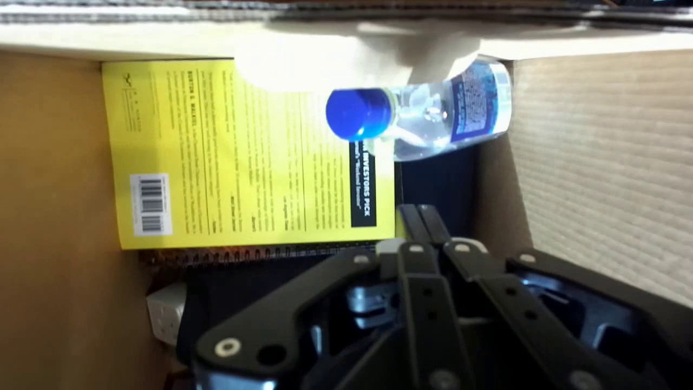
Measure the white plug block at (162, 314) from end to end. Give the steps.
True size ~ 5.0 cm
Edges: (159, 340), (167, 286)
Apparent size = sqrt((167 - 159)**2 + (340 - 286)**2) = 55 px
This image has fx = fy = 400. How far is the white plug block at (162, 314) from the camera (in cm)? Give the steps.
Distance = focal length * true size / apparent size = 400 * 5.0 / 55 = 36.4 cm
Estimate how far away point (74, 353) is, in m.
0.227
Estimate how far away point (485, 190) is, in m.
0.363
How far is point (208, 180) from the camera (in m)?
0.297
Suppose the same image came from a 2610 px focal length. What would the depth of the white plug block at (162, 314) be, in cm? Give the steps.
Distance = focal length * true size / apparent size = 2610 * 5.0 / 55 = 237.3 cm
